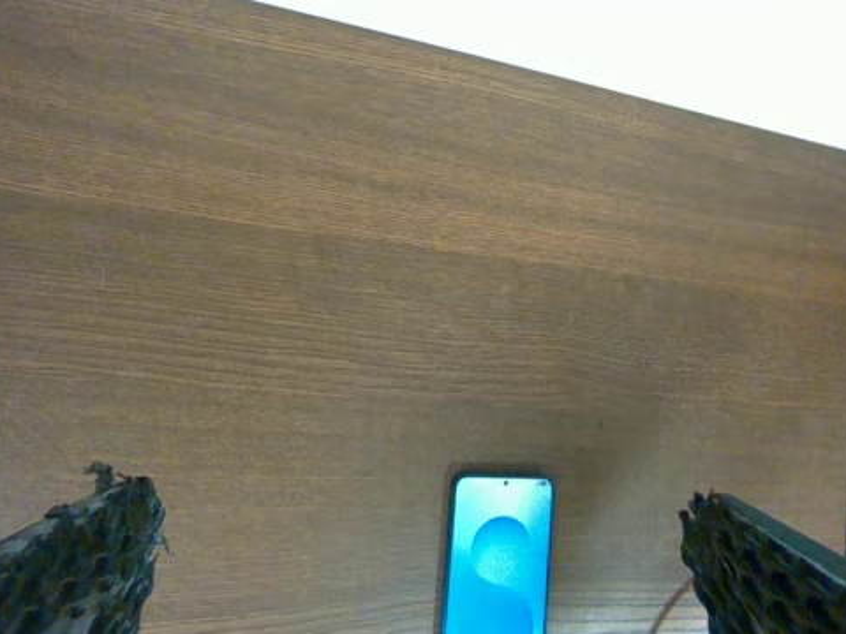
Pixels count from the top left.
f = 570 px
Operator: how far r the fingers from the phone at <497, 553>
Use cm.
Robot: 32.6 cm
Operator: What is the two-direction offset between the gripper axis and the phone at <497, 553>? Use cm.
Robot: right by 4.4 cm and down by 24.6 cm
